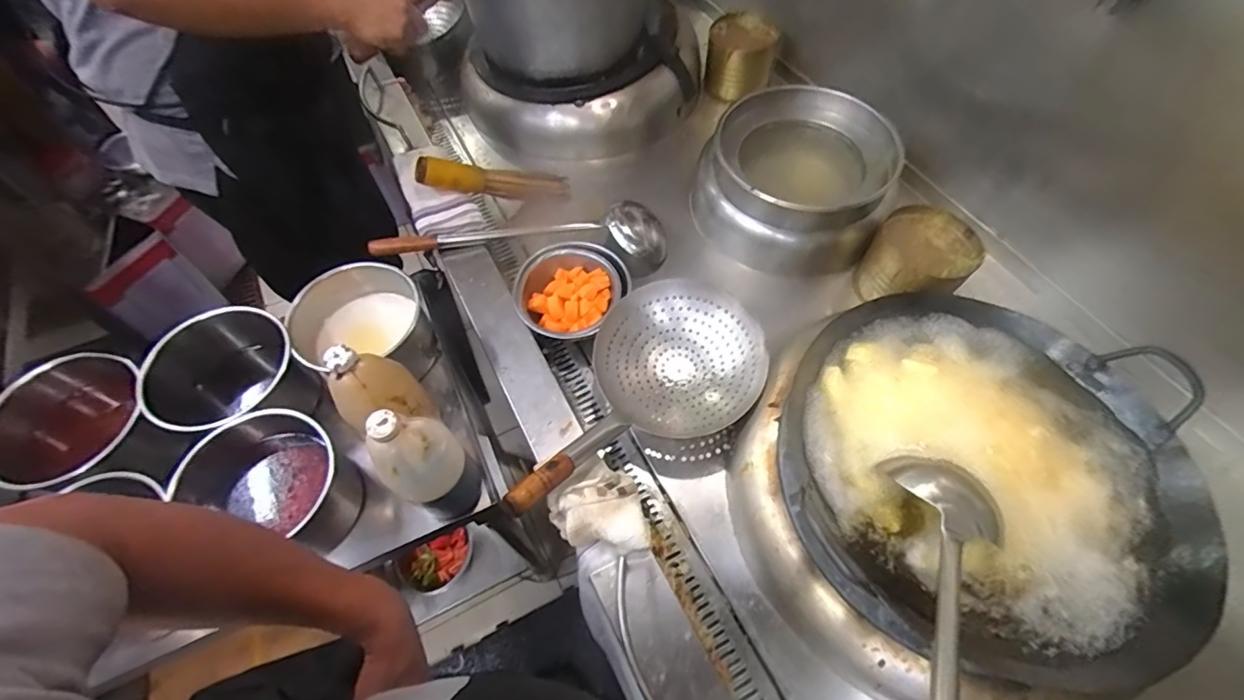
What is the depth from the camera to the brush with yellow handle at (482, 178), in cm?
100.5
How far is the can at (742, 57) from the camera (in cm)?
117.7
